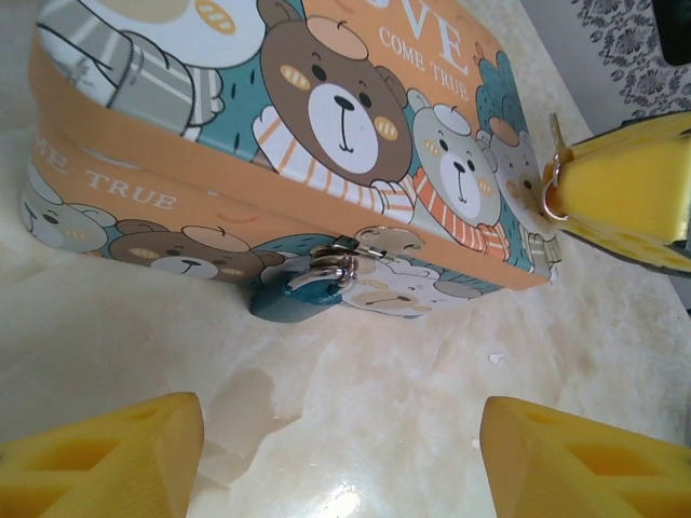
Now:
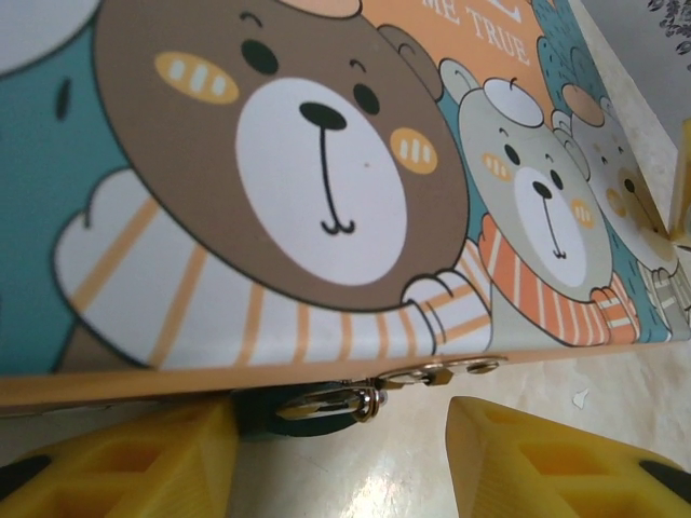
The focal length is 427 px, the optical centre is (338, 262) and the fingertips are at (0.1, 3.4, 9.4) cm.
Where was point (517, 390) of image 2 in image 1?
[442, 335]
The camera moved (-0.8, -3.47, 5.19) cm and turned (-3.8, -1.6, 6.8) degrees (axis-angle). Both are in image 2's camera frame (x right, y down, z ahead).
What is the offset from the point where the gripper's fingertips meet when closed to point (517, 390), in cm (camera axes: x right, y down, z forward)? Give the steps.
Same point in image 1: (442, 335)
Lens distortion: small
With the camera's turn undone = (442, 335) rotated by (3.8, 1.6, -6.8) degrees = (460, 293)
Disparity in y = 293 − 390 = -97 px
Pixels from centre = 293 − 262 = 31 px
Depth = (focal length × move down − pixels from centre × move ahead) ÷ disparity = (427 × (-3.47) − 31 × 5.19) ÷ (-97) = (-1481.69 − 160.89) ÷ (-97) = -1642.58 ÷ (-97) = 16.9 cm
Right of the camera = (x − centre x) × depth ÷ focal length = (517 − 338) × 16.9 ÷ 427 = 7.1 cm
Down from the camera = (y − centre y) × depth ÷ focal length = (390 − 262) × 16.9 ÷ 427 = 5.1 cm
From the fingertips = (right, down, depth) − fingertips = (7.1, 5.1, 16.9) − (0.1, 3.4, 9.4) = (7.0, 1.7, 7.5) cm
Would closing now pinch that exact spot? no
